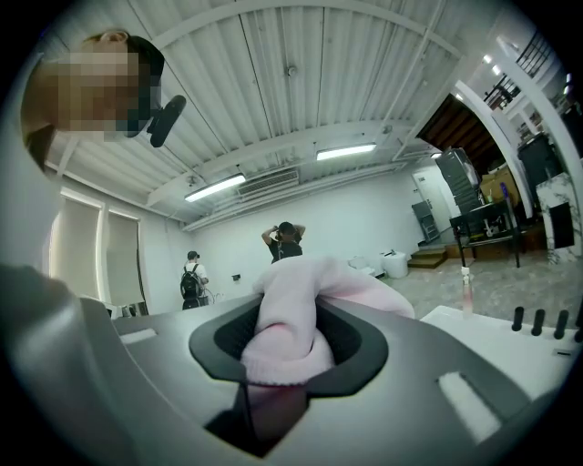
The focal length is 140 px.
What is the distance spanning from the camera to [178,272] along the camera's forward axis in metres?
2.42

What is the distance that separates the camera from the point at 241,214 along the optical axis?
325.5cm

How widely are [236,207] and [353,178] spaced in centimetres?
288.9

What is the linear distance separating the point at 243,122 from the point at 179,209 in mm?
2518

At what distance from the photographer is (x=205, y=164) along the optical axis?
72.11 inches

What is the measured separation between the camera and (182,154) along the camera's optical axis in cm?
151.1

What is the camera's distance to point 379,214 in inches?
121.33

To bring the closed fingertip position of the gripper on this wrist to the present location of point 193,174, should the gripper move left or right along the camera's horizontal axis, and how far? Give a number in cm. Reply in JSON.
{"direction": "left", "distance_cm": 139.4}

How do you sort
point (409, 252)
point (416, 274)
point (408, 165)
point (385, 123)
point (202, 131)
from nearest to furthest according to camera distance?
point (202, 131) < point (385, 123) < point (416, 274) < point (409, 252) < point (408, 165)

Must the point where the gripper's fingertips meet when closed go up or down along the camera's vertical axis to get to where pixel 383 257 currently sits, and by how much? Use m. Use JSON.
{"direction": "down", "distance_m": 0.635}

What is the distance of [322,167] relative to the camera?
2.98m

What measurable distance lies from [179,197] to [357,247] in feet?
13.03

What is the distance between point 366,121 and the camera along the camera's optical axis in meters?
1.81

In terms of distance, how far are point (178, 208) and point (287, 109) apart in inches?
116.44

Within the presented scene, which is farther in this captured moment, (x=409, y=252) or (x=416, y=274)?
(x=409, y=252)

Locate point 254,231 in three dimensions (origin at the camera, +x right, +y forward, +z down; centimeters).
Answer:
(-90.2, 322.9, 11.0)

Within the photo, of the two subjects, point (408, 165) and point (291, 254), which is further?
point (408, 165)

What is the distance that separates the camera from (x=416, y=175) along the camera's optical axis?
3214mm

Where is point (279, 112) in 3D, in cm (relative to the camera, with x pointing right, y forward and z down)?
(-16.4, 144.3, -145.8)

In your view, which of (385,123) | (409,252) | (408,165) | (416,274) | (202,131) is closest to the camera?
(202,131)

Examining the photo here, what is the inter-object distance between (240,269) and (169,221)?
204.8 centimetres

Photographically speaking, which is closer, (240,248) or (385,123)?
(385,123)

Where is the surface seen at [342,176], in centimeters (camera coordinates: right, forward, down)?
(112.2, 289.0, -114.8)

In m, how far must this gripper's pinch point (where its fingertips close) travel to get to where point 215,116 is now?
1.96

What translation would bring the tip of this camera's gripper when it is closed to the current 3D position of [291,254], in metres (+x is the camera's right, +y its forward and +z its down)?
(-0.006, 1.489, 0.269)

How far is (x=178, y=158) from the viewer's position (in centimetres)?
134.6

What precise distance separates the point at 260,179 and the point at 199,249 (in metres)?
2.50
